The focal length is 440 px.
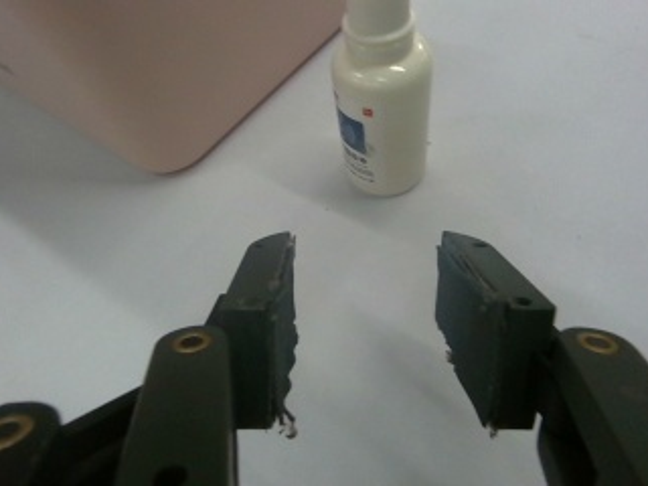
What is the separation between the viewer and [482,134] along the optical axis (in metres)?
0.176

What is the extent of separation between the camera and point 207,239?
0.168m

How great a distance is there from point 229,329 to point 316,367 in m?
0.069

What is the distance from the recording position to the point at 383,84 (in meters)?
0.124

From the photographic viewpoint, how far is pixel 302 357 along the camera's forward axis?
139 mm

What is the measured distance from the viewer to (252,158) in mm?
187

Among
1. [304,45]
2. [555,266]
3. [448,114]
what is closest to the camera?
[555,266]

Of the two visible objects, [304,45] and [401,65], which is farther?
[304,45]

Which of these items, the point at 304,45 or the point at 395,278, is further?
the point at 304,45

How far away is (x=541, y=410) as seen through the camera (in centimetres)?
7.1

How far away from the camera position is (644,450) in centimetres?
4.8

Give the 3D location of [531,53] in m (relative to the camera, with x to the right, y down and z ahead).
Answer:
(0.094, -0.086, 0.196)

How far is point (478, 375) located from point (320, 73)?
6.66 inches

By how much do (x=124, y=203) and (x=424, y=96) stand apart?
0.128 meters

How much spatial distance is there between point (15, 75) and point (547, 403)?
23.4 cm

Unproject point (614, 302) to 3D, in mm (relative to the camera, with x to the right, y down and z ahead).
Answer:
(89, 18, 133)

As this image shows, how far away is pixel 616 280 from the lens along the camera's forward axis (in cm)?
13.7

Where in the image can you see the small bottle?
[381, 112]
